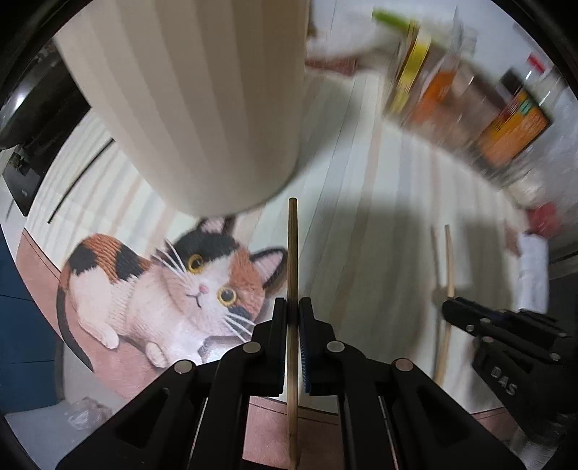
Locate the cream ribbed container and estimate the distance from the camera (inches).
(x=202, y=109), 3.2 inches
